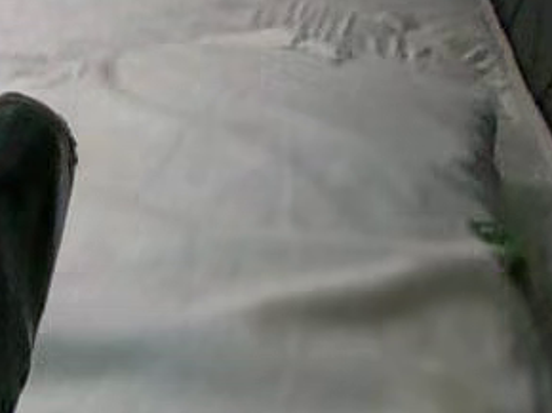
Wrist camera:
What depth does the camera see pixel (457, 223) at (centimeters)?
approximately 37 cm
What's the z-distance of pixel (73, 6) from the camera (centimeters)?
approximately 112 cm
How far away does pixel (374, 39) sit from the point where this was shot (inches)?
approximately 42 in
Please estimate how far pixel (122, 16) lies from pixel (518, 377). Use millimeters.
approximately 915 mm
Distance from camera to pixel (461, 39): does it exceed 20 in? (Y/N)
Y
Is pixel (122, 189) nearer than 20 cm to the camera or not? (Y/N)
N
